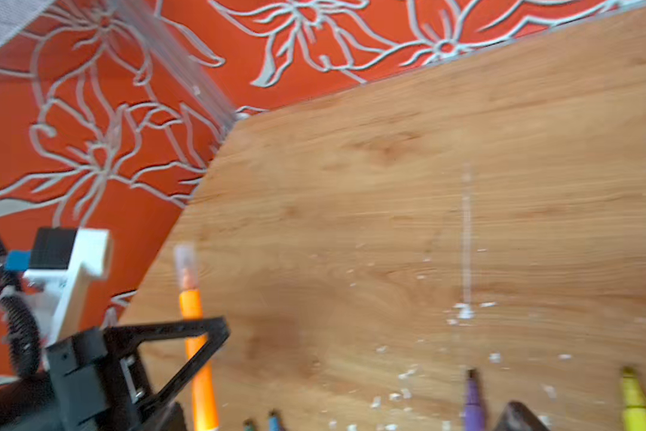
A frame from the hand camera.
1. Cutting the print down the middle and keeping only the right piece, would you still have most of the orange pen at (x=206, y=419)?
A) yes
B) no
B)
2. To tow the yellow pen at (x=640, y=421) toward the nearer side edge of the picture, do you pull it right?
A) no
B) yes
B)
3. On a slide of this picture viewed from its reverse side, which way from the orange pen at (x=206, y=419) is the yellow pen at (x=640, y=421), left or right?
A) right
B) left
B)
